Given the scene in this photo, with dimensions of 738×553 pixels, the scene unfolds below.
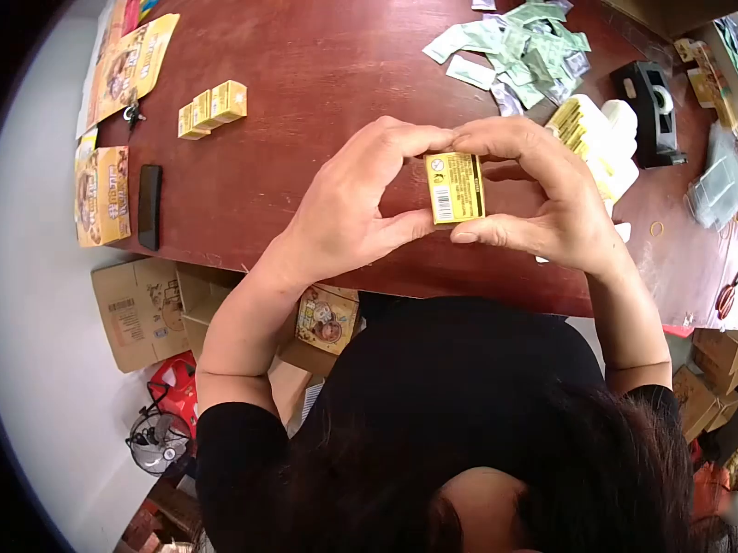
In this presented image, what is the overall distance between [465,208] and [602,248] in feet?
0.35

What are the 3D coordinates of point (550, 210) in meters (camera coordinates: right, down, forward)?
(0.112, -0.042, 0.147)

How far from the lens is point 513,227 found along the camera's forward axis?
16.4cm

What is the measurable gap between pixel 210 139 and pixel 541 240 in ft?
1.53

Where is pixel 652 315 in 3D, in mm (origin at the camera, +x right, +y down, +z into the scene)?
(280, 42, 175)

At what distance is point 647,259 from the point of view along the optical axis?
0.27m

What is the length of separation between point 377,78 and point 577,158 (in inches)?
10.41

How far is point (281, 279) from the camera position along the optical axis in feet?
0.71

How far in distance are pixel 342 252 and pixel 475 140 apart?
112 mm

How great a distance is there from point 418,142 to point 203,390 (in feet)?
1.02

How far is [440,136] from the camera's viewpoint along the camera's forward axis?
0.15 meters

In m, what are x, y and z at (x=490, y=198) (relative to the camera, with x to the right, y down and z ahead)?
(0.149, -0.098, 0.319)

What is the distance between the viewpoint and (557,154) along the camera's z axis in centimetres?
12.7

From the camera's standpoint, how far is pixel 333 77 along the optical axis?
0.30m

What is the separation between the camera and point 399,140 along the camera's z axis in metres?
0.15

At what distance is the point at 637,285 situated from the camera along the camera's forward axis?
166mm

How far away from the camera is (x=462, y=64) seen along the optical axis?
0.26 meters

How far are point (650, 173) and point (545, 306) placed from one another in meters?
0.26
